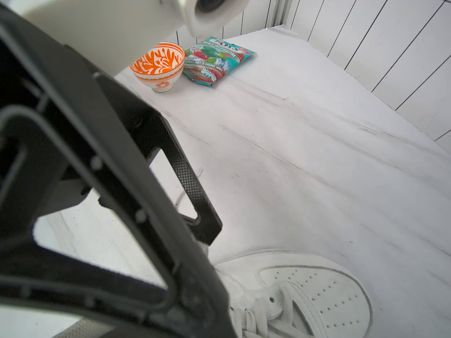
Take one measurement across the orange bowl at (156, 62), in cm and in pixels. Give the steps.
Real span: about 10.9 cm
Edges: (142, 83), (184, 52)
Apparent span = sqrt((184 - 142)^2 + (83 - 52)^2) = 52 px
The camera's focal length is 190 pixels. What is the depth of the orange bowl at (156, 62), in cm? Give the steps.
Depth = focal length * real span / apparent span = 190 * 10.9 / 52 = 39.8 cm
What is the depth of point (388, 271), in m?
0.223
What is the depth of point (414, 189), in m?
0.271
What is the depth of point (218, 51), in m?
0.435
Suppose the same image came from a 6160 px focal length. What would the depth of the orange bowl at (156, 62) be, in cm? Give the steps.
Depth = focal length * real span / apparent span = 6160 * 10.9 / 52 = 1291.2 cm
